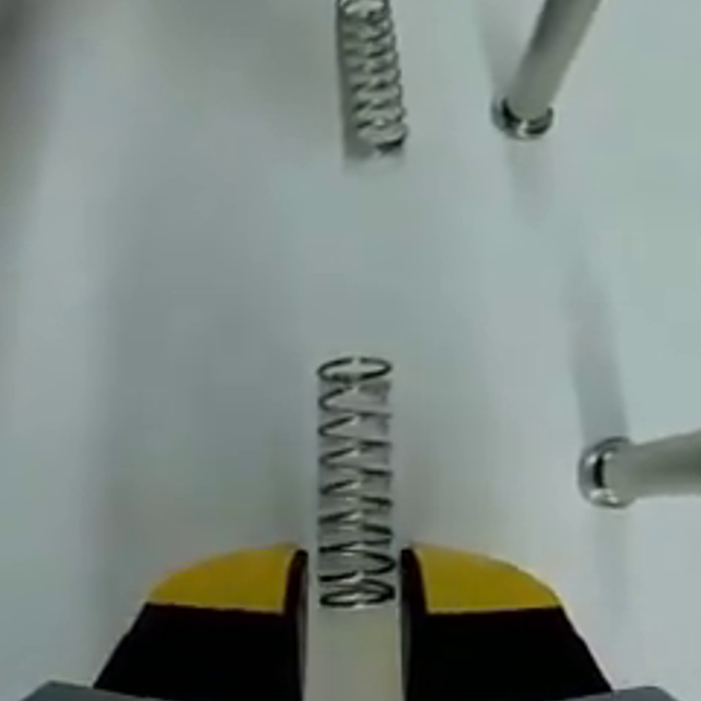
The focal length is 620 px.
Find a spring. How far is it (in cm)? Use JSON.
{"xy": [356, 568], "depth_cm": 11.9}
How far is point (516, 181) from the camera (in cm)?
15.3
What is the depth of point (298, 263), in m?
0.15
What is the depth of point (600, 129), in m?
0.16
